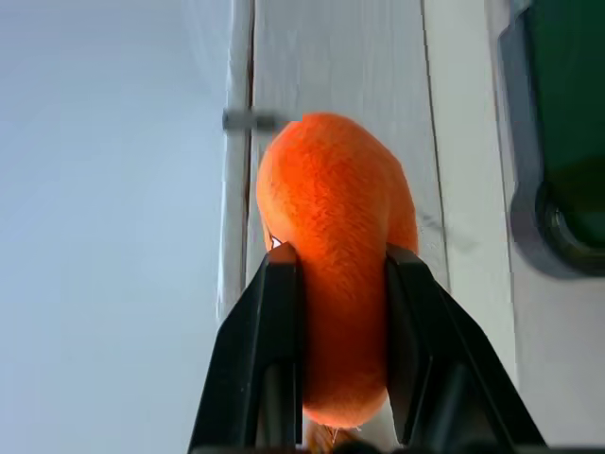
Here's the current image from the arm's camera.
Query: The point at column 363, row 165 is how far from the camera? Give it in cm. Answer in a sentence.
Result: In camera coordinates, the point at column 363, row 165 has a depth of 8.9 cm.
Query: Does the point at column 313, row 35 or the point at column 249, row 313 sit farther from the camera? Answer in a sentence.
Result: Comparing the point at column 249, row 313 and the point at column 313, row 35, the more distant object is the point at column 313, row 35.
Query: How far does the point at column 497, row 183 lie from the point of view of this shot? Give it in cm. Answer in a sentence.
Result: The point at column 497, row 183 has a depth from the camera of 24.2 cm.
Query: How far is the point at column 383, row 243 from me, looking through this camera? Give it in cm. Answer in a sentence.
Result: The distance from the camera to the point at column 383, row 243 is 8.5 cm.
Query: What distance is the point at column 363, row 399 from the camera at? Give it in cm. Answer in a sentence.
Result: The distance from the camera to the point at column 363, row 399 is 7.7 cm.
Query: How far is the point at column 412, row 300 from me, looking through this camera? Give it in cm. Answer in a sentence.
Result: The point at column 412, row 300 lies at roughly 6.9 cm from the camera.
